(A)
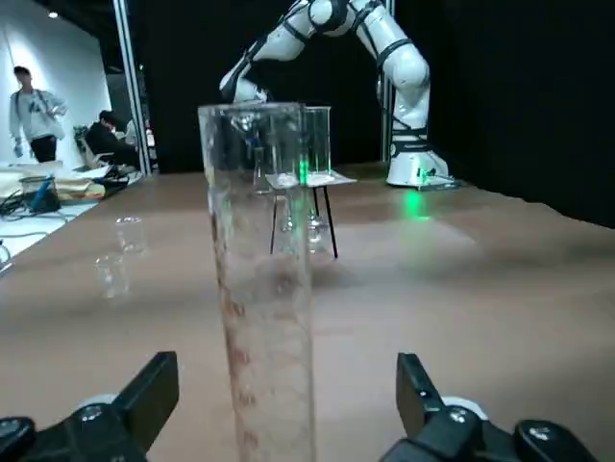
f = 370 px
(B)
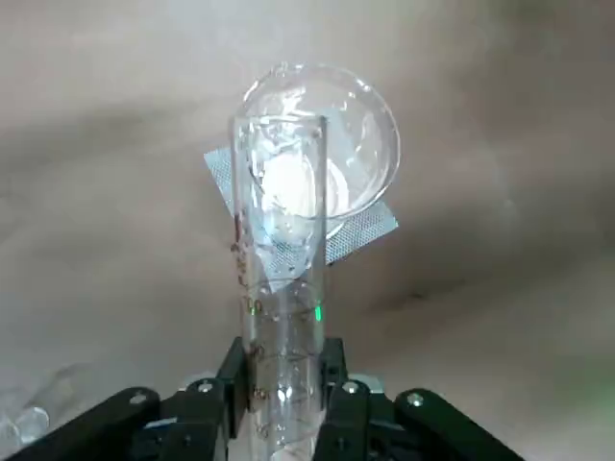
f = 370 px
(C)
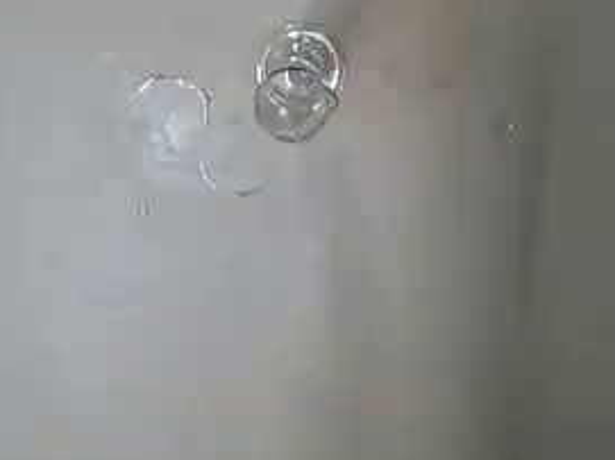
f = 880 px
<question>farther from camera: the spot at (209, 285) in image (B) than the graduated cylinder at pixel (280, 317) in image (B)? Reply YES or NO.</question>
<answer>YES</answer>
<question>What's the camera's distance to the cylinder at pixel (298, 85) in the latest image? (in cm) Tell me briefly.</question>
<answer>Depth: 58.5 centimetres.</answer>
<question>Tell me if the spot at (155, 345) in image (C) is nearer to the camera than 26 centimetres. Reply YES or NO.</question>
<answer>NO</answer>
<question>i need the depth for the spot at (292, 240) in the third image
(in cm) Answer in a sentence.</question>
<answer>The spot at (292, 240) in the third image sits about 61.1 centimetres away.</answer>
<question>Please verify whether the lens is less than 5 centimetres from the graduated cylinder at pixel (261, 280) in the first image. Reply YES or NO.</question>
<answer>NO</answer>
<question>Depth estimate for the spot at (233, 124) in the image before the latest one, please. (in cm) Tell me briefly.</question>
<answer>Approximately 11.8 centimetres.</answer>
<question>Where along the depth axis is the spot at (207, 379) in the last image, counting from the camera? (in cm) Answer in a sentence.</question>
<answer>I'd say 63.5 centimetres.</answer>
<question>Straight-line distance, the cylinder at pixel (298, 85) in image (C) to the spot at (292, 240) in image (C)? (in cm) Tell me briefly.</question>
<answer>Around 10.8 centimetres, point to point.</answer>
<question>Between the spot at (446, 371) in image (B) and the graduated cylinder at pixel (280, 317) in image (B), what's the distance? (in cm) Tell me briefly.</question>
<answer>Around 38.5 centimetres, point to point.</answer>
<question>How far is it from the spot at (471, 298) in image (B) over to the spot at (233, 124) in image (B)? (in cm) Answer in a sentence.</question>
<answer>It's about 42.9 centimetres.</answer>
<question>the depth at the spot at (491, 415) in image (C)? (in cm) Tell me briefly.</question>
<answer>Roughly 64.2 centimetres.</answer>
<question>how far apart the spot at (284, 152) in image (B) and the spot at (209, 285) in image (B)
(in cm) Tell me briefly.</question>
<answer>~33.1 centimetres</answer>
